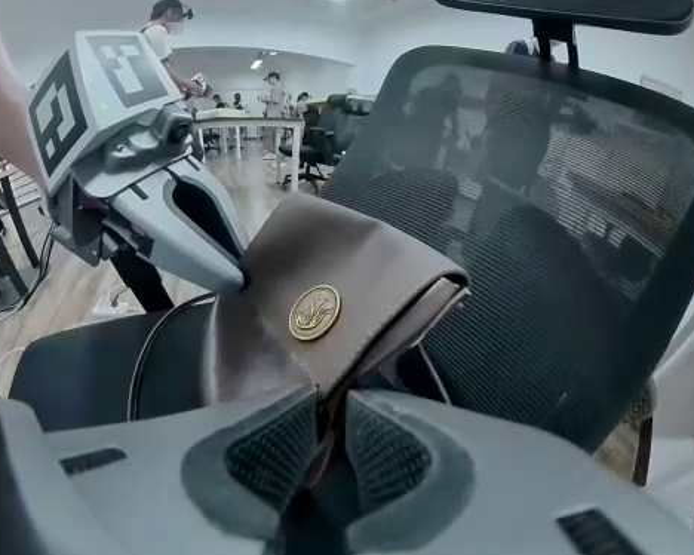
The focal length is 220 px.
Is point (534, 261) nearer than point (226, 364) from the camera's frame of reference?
No

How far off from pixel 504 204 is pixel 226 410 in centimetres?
27.0

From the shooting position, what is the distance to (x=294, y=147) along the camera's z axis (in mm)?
1797

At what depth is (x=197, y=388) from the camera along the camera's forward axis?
0.691 ft

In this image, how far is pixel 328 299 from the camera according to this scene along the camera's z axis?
0.393ft

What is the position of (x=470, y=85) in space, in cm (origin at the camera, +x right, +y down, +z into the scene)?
(17.9, -26.9, 23.8)

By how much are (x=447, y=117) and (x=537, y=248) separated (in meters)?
0.20

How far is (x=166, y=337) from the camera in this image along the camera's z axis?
0.25 metres

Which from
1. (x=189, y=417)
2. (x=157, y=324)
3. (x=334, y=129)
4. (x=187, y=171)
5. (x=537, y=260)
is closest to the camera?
(x=189, y=417)

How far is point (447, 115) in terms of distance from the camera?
0.25 meters

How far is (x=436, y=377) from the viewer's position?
0.655 ft

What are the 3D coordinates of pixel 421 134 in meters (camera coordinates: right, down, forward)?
(0.103, -0.192, 0.266)

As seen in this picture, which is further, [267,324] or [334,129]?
[334,129]

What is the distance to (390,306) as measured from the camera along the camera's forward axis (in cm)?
10.5

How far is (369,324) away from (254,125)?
2.02 m

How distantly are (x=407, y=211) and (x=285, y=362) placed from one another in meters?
0.21

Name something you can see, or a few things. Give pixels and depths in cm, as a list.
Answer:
- round gold emblem (315,312): 12.1 cm

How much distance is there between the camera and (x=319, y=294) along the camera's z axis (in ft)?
0.41
